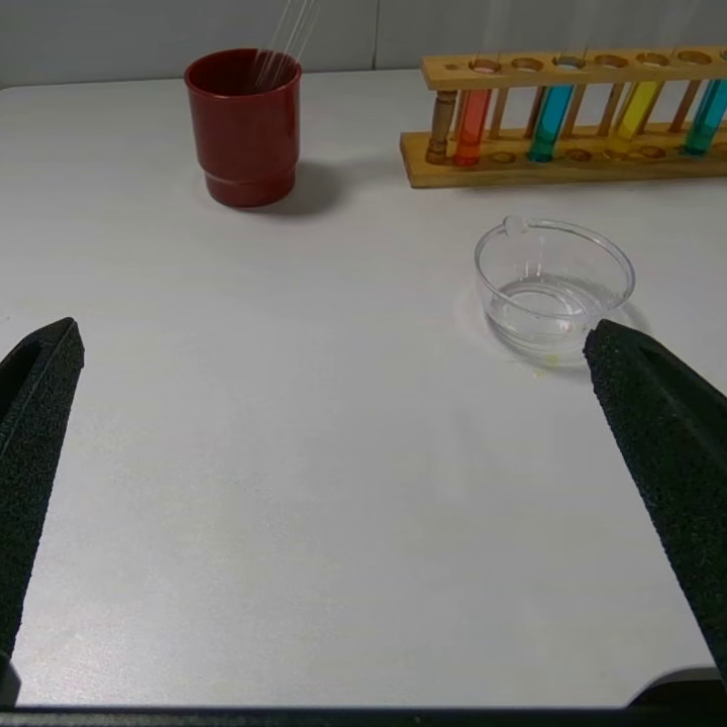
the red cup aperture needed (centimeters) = 7.3
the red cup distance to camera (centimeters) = 43.6
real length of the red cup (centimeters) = 11.5
